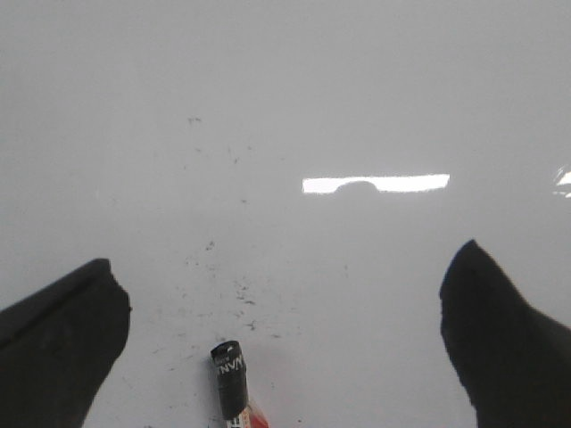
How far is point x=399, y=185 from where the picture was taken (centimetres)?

roughly 33.3 cm

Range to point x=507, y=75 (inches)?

roughly 13.2 in

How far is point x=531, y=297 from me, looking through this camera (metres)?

roughly 0.333 m

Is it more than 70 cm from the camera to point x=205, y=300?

no

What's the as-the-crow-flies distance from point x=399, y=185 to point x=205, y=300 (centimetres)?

roughly 17.0 cm

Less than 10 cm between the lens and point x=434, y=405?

no

